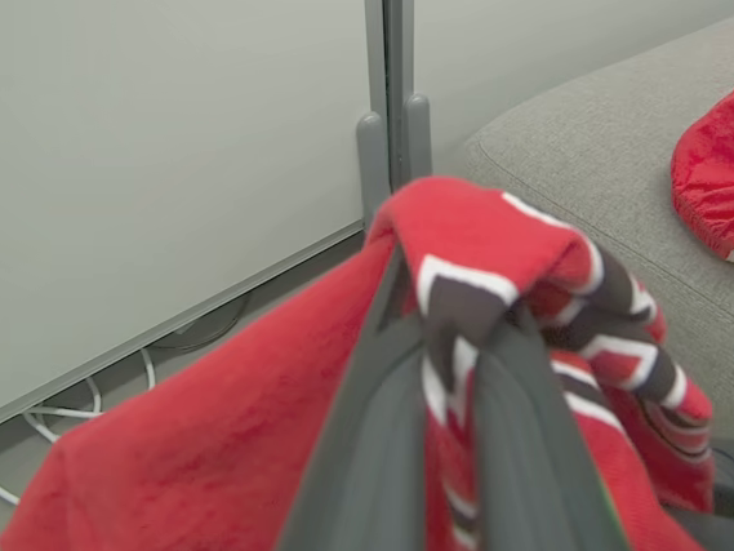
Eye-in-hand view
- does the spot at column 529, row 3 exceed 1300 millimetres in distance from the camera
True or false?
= false
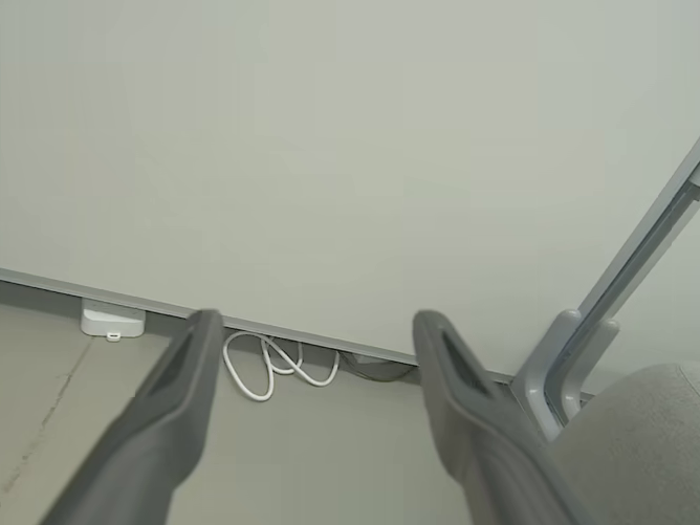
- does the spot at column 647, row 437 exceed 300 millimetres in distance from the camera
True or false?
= true
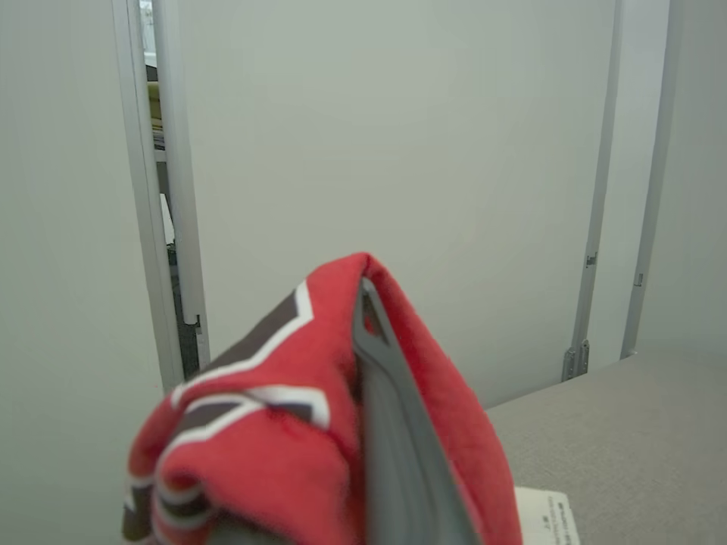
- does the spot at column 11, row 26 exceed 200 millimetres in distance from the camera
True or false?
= true
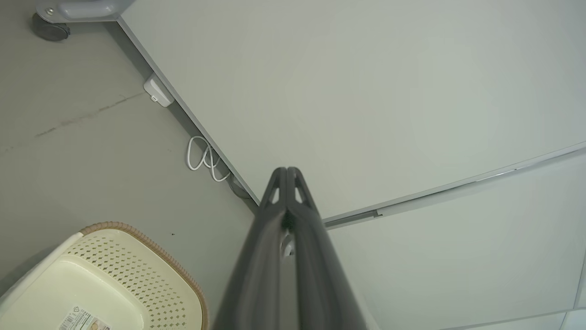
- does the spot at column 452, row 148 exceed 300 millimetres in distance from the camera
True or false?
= true
